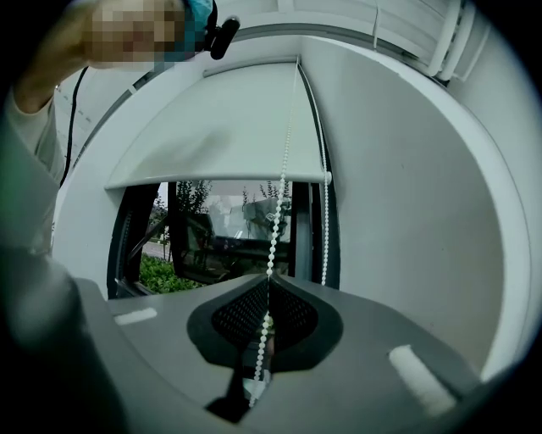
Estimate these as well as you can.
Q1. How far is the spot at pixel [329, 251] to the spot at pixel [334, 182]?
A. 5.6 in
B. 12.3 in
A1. A. 5.6 in

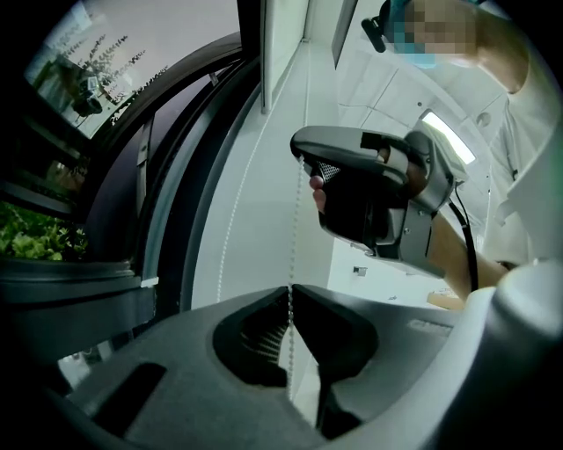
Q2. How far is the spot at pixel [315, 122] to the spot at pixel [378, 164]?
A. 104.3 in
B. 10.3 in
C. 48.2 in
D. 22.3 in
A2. B. 10.3 in

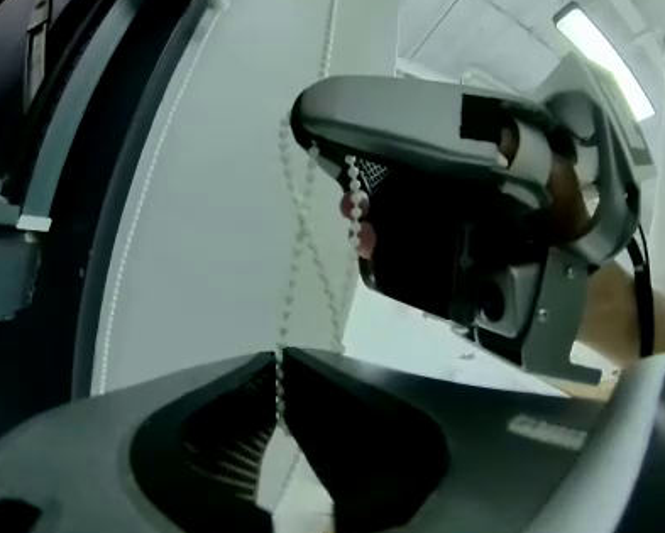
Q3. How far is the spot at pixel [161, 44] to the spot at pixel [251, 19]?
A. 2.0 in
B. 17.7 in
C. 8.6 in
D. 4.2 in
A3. D. 4.2 in

